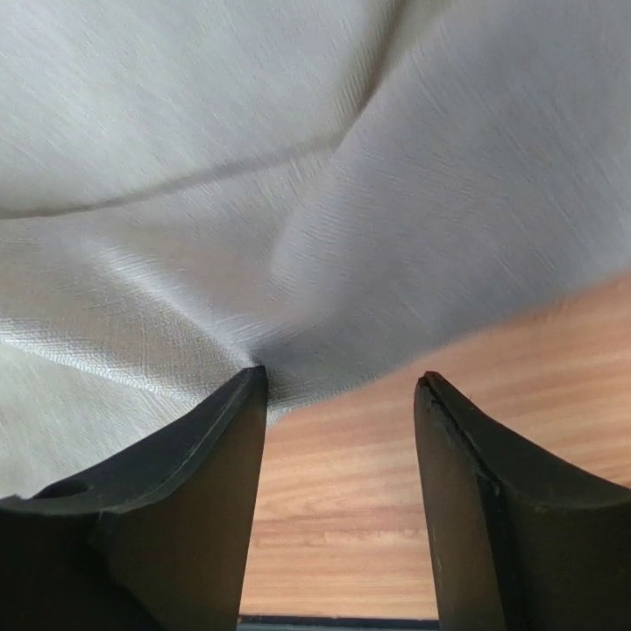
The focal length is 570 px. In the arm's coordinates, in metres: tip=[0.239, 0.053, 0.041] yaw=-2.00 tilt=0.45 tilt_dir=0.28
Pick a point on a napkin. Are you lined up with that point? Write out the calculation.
Napkin: at (181, 198)
Where the gripper would land: (363, 328)
Error right in the picture ≈ -0.061 m
Error up in the picture ≈ 0.033 m
Picture right, in the arm's axes = (cos(yaw), sin(yaw)) = (cos(-2.00), sin(-2.00)) = (-0.416, -0.909)
Picture up, in the arm's axes = (-sin(yaw), cos(yaw)) = (0.909, -0.416)
Move = error right * picture right + error up * picture up = -0.061 * (-0.416, -0.909) + 0.033 * (0.909, -0.416) = (0.055, 0.042) m
New position = tip + move = (0.239, 0.053) + (0.055, 0.042) = (0.294, 0.095) m
Distance to move = sqrt(0.055^2 + 0.042^2) = 0.069 m
Lined up (within 0.02 m)? 0.069 >= 0.02, so no
